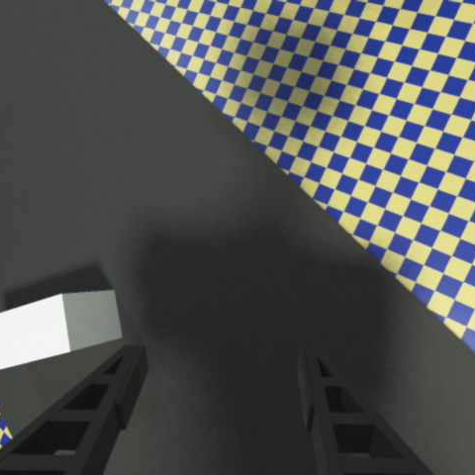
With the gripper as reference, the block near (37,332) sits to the left.
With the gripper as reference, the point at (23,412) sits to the left.
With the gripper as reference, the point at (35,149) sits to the left.
